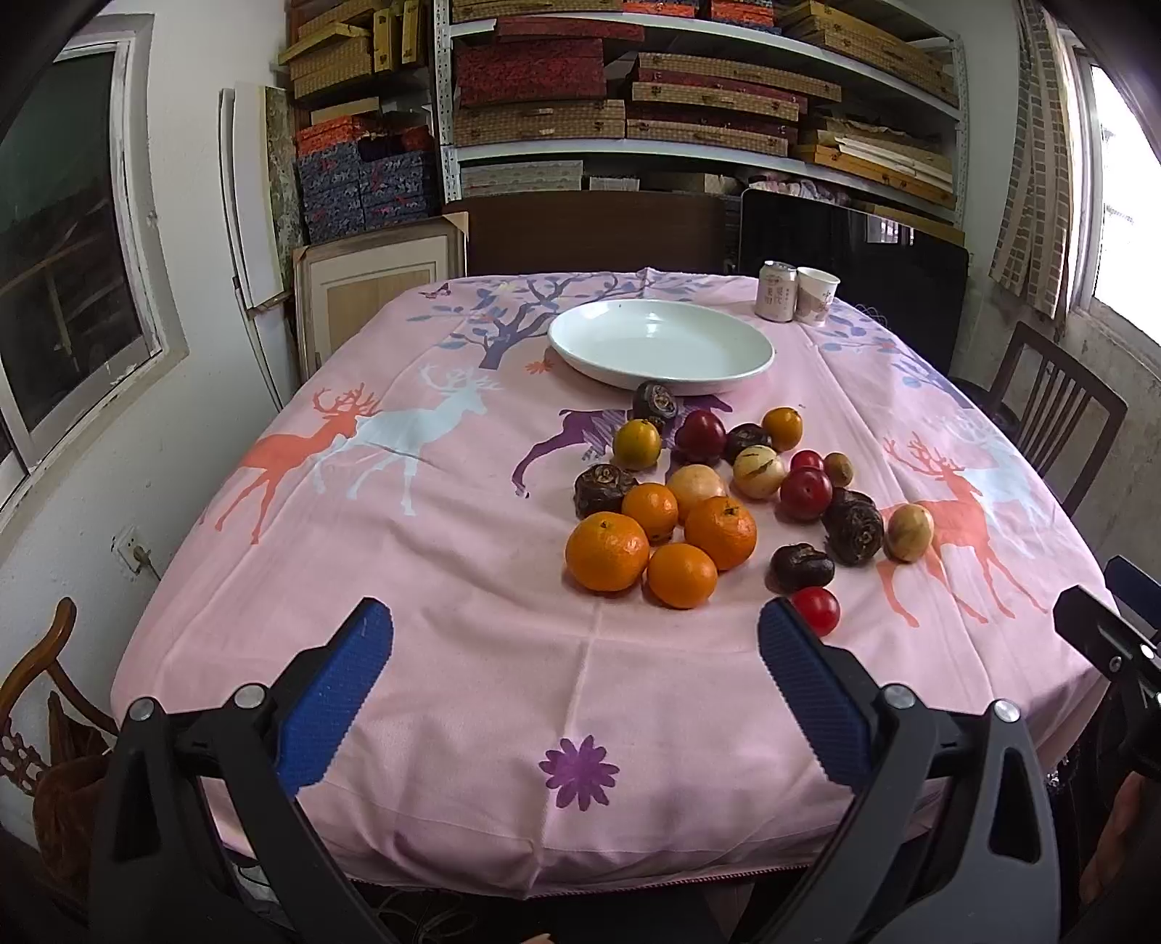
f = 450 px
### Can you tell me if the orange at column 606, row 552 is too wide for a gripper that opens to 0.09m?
no

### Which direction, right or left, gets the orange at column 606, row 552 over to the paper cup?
right

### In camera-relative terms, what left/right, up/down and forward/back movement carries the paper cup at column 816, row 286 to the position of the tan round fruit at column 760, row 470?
left 0.246m, down 0.294m, back 0.277m

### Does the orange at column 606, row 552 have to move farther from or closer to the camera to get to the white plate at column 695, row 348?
farther

